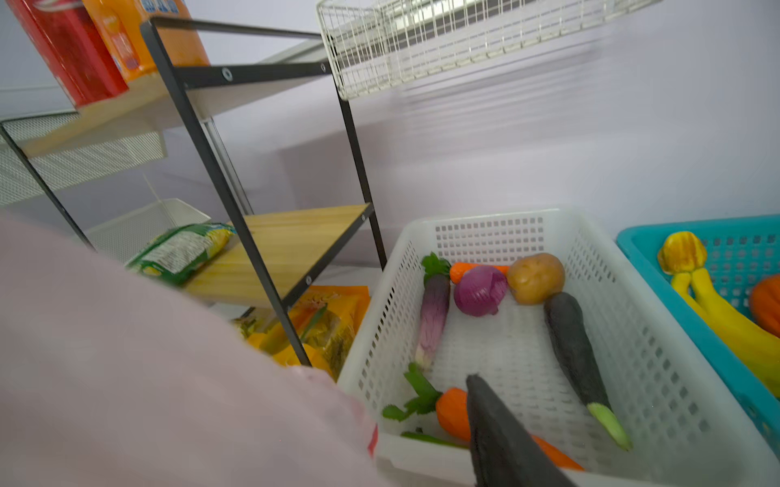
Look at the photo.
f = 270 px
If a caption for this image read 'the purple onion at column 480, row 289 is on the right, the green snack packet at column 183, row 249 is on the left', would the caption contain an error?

No

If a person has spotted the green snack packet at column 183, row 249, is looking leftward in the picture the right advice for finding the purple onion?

No

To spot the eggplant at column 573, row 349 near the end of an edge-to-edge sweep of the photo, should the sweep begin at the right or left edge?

Left

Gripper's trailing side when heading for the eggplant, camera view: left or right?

Left

